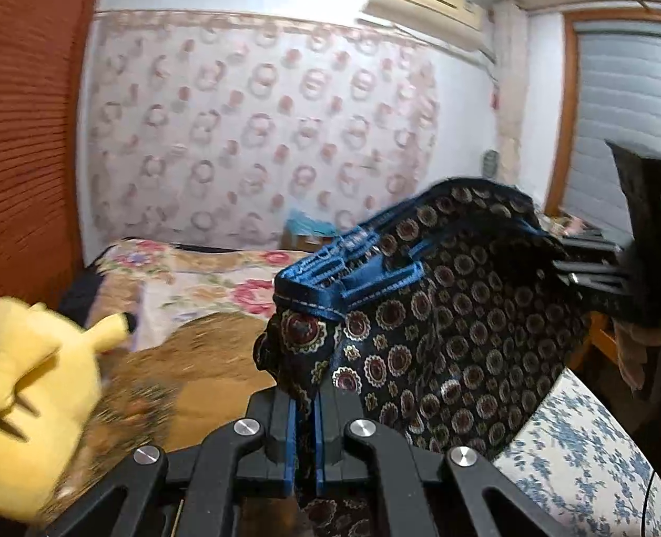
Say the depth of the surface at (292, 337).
0.096 meters.
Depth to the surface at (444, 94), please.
1.998 meters.
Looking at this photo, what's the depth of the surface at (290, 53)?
1.660 meters.
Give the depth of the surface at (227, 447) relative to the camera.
0.065 meters.
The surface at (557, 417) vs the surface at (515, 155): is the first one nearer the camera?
Yes.
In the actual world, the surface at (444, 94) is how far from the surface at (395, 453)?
2.461 meters.
